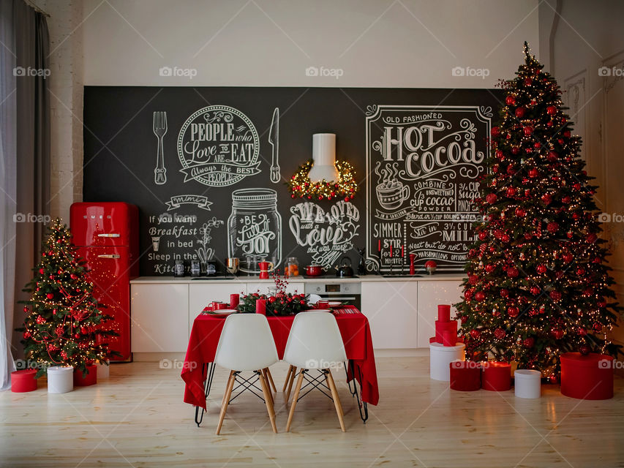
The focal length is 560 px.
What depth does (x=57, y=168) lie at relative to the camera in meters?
5.98

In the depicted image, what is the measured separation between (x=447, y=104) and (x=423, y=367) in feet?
10.1

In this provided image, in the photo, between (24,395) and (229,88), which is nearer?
(24,395)

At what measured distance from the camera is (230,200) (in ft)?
21.3

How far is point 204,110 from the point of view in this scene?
645cm

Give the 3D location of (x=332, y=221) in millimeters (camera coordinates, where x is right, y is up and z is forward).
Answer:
(240, 151, 6544)

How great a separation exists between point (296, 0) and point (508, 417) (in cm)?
491

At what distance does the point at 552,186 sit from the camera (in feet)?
16.0

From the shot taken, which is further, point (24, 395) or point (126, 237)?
point (126, 237)

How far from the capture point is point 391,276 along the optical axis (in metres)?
6.32

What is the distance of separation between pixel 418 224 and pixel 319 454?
3.69 m

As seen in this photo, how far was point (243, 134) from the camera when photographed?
6482 millimetres

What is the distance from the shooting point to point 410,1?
21.2 feet

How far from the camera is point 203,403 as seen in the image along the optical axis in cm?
392

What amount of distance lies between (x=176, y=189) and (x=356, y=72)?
2.50 metres

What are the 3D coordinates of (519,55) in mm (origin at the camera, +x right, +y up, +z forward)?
(2451, 2111, 6579)

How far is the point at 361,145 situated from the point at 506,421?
11.8ft

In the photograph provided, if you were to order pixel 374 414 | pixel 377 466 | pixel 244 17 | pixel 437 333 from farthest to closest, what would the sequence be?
pixel 244 17, pixel 437 333, pixel 374 414, pixel 377 466

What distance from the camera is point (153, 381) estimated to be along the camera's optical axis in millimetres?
5171

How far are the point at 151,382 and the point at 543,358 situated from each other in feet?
11.6

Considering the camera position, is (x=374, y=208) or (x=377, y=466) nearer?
(x=377, y=466)

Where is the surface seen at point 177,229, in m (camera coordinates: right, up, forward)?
(-1.56, 0.05, 6.43)

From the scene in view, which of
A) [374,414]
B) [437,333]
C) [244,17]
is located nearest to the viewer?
[374,414]
